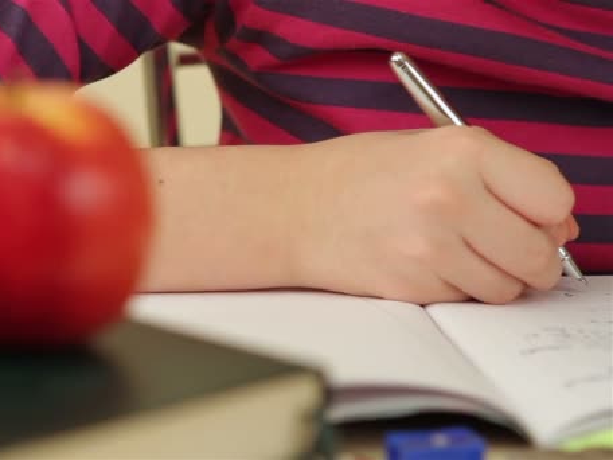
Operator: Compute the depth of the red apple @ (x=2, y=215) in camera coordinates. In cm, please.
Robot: 45.8
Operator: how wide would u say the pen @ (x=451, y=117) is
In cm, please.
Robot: 1.0
